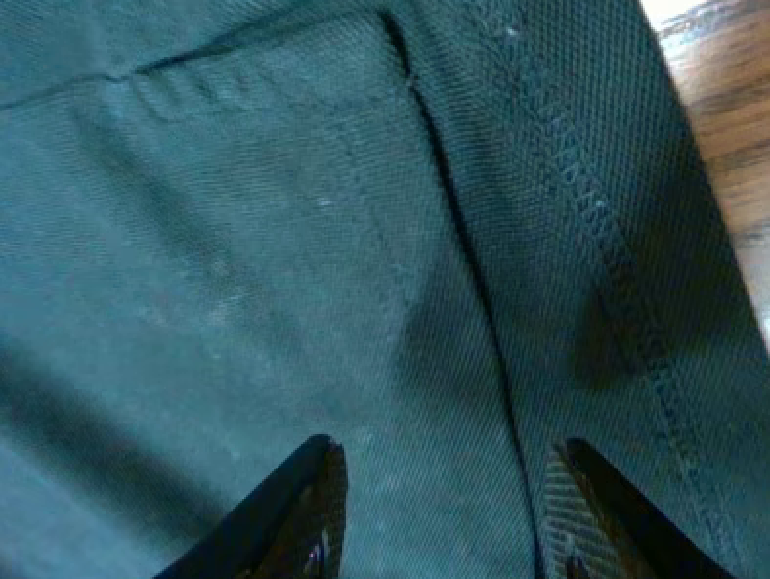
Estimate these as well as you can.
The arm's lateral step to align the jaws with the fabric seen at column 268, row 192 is 2.9 centimetres left.
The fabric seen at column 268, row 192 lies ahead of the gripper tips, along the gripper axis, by 2.8 centimetres.
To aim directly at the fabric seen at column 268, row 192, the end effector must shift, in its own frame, up.
